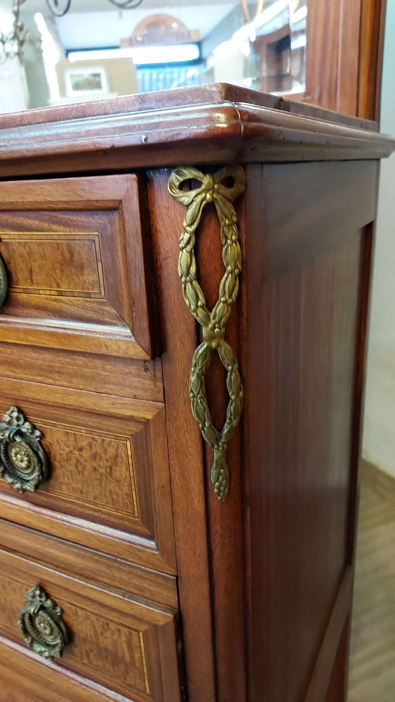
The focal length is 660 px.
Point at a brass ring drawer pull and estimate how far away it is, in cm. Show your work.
Pixel: (43, 624)
Edges: (31, 588), (53, 657)
Span in pixels = √((53 − 31)² + (657 − 588)²) = 72 px
Actual span ≈ 8.1 cm
Distance = focal length × actual span / span in pixels = 660 × 8.1 / 72 = 74.2 cm
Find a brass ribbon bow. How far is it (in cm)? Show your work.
Pixel: (221, 307)
Edges: (209, 175), (221, 500)
Span in pixels = √((221 − 209)² + (500 − 175)²) = 325 px
Actual span ≈ 25.0 cm
Distance = focal length × actual span / span in pixels = 660 × 25.0 / 325 = 50.8 cm
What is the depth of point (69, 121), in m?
0.508
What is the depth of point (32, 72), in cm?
108.0
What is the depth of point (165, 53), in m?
0.987
